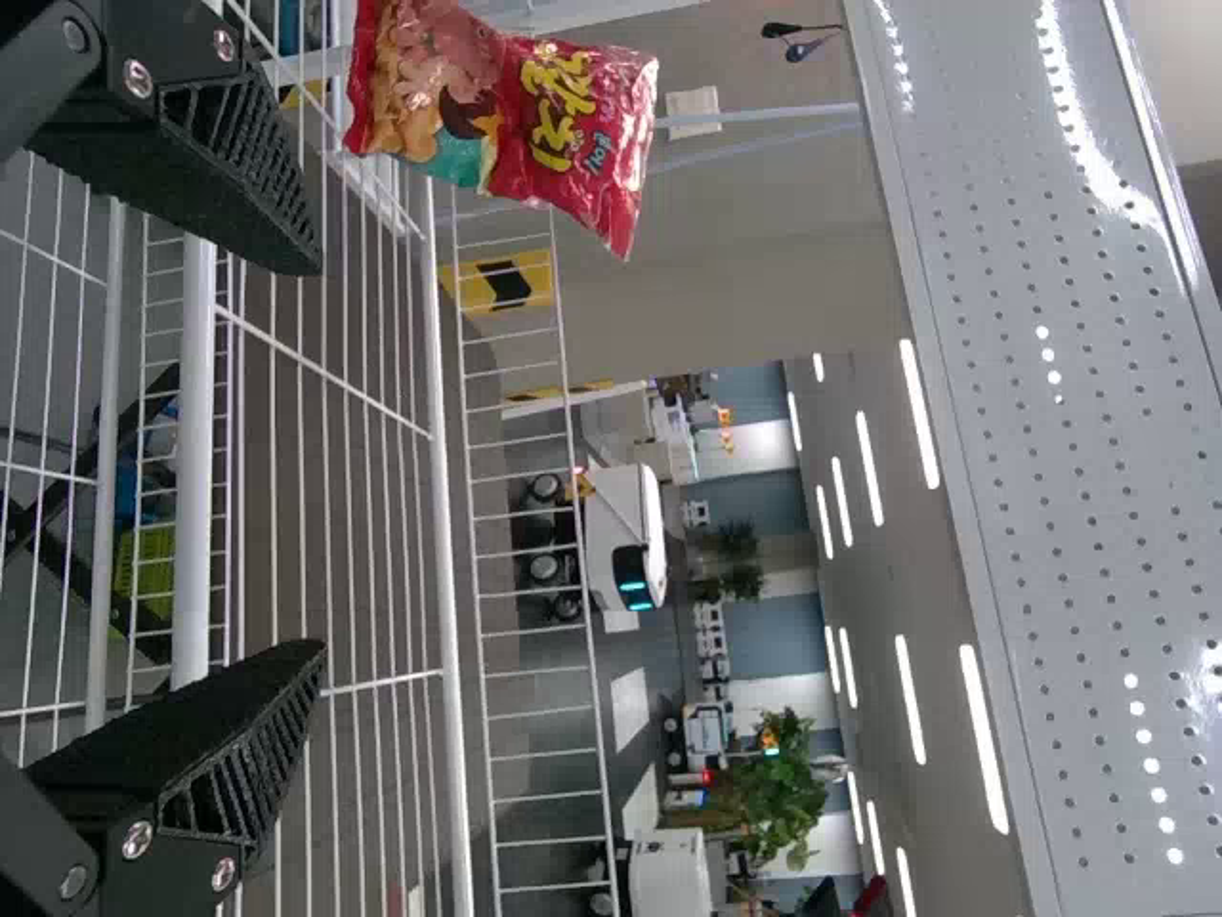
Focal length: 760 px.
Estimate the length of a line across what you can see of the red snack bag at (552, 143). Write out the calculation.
Real size ≈ 10.7 cm
Opposite edges: (498, 136), (645, 156)
Apparent size = √((645 - 498)² + (156 - 136)²) = 148 px
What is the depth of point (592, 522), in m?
4.136
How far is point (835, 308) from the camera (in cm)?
200.4
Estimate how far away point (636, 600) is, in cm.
409.6
